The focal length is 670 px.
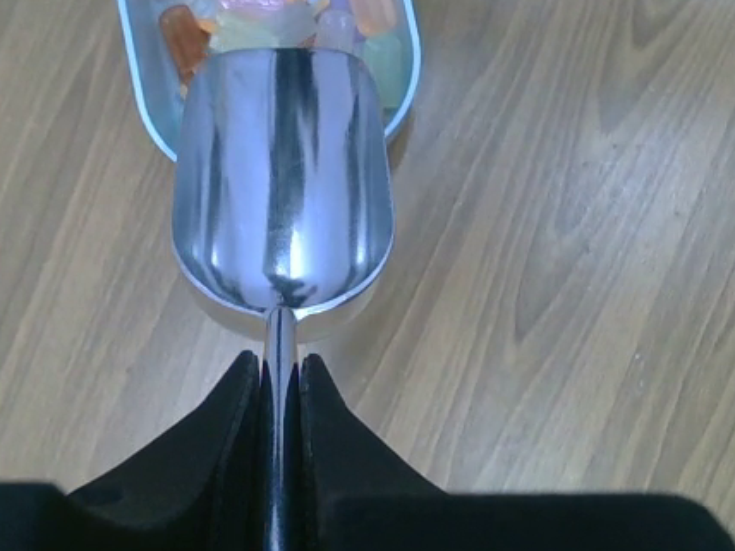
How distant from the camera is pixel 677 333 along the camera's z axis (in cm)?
27.9

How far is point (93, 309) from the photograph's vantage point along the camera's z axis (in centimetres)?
27.9

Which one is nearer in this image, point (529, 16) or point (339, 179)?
point (339, 179)

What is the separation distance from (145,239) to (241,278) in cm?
13.4

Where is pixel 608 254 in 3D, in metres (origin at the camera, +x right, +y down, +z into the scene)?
(0.096, -0.008, 0.278)

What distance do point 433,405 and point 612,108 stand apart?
139mm

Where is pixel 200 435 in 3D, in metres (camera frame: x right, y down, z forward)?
(-0.024, 0.023, 0.094)

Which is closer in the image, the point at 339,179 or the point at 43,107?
the point at 339,179

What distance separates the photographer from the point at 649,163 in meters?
0.278

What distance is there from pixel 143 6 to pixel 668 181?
0.220m

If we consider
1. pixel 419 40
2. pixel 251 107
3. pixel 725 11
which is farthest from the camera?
pixel 725 11

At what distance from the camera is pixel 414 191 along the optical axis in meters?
0.278

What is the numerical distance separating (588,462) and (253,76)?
8.12 inches

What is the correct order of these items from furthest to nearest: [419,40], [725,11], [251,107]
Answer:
[725,11] → [419,40] → [251,107]

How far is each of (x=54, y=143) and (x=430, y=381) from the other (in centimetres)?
18.9

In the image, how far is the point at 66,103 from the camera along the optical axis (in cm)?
27.8

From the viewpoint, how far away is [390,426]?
0.279 metres

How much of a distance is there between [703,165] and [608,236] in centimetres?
4.6

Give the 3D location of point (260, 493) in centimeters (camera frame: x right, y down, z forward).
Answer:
(-1.6, 3.3, 9.9)

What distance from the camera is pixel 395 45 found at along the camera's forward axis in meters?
0.269

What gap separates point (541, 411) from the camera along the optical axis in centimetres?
27.9

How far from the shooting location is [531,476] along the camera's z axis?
11.00 inches

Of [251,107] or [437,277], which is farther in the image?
[437,277]
